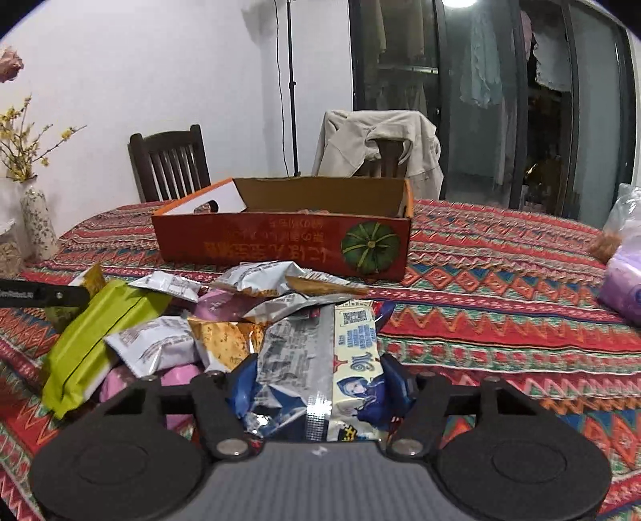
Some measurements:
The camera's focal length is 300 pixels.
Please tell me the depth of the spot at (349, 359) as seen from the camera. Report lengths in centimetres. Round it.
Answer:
Approx. 13 cm
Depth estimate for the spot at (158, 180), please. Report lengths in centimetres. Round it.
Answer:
Approx. 91 cm
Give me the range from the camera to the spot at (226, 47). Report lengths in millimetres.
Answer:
Approx. 1146 mm
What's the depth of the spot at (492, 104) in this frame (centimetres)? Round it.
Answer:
Approx. 178 cm
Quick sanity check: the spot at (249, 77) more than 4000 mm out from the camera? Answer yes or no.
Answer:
No
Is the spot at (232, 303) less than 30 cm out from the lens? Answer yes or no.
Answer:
Yes
